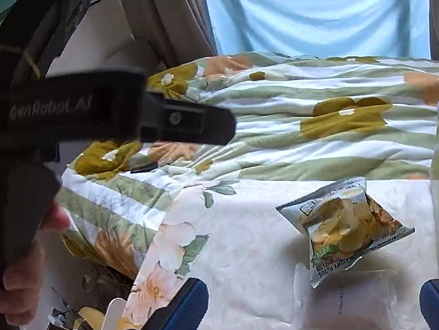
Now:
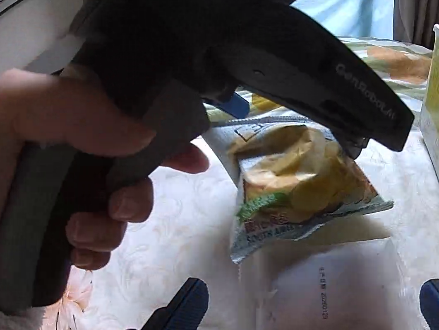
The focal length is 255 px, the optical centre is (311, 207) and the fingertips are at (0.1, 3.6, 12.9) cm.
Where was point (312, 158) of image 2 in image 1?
[346, 218]
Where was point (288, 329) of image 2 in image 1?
[319, 320]
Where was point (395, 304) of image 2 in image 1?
[383, 309]
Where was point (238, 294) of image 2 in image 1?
[293, 298]
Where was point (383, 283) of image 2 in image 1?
[376, 297]
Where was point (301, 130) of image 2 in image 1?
[338, 201]
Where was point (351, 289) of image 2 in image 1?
[356, 298]
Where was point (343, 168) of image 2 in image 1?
[368, 219]
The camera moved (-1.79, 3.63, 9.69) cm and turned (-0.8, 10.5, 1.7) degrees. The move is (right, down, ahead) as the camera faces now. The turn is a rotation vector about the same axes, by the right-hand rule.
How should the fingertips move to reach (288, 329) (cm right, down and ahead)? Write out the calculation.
In image 1: (319, 320)
Lens distortion: too large to triangulate
Depth ≈ 11.7 cm
Right of the camera ≈ -1.2 cm
Down from the camera ≈ 6.1 cm
From the fingertips = (right, down, depth) - fingertips = (-1.2, 6.1, 11.7) - (0.1, 3.6, 12.9) = (-1.3, 2.5, -1.2) cm
Between the fingers? no
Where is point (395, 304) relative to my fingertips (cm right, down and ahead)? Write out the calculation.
In image 1: (383, 309)
Lens distortion: large, but it mostly cancels out here
With the camera's turn undone = (383, 309) rotated by (0.8, -10.5, -1.7) degrees = (337, 300)
Parallax in x = 337 - 395 = -58 px
Pixels from centre = 337 - 311 = 26 px
Depth = (focal length · move right - pixels from centre · move ahead) / parallax = (255 · (-1.79) - 26 · 9.69) / (-58) = (-456.45 - 251.94) / (-58) = -708.39 / (-58) = 12.2 cm
Right of the camera ≈ 4.4 cm
Down from the camera ≈ 5.1 cm
From the fingertips = (right, down, depth) - fingertips = (4.4, 5.1, 12.2) - (0.1, 3.6, 12.9) = (4.3, 1.5, -0.7) cm
Between the fingers? maybe
